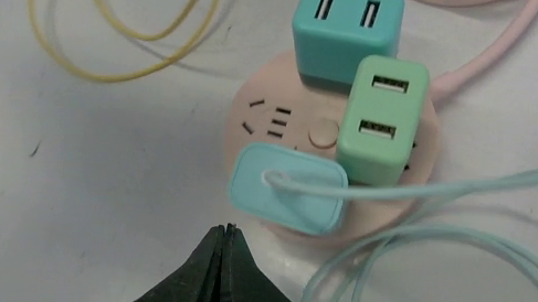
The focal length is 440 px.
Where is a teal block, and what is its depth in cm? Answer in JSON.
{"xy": [346, 22], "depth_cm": 16.5}
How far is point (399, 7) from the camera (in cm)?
16.3
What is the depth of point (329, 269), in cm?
21.6
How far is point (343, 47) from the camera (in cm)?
16.9
